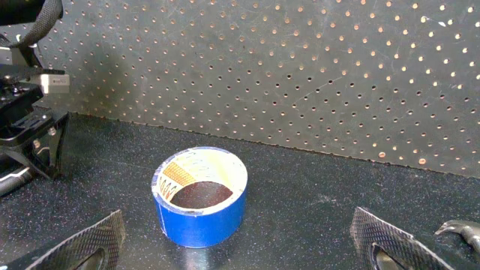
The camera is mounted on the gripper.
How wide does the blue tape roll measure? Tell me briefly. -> Somewhere near 3.1 inches.
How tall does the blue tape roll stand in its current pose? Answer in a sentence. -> It's 1.9 inches tall.
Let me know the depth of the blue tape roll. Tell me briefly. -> Looks like 8.2 inches.
